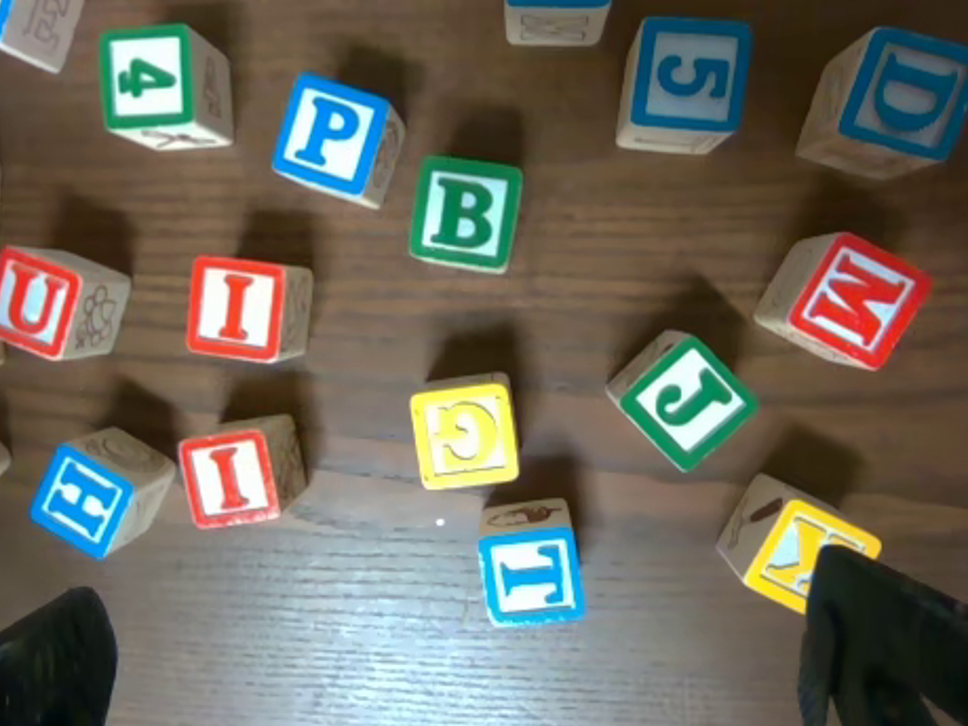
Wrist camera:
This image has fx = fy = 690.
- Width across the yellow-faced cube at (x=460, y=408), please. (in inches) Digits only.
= 1.2
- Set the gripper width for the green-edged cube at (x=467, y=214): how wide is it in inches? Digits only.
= 1.2
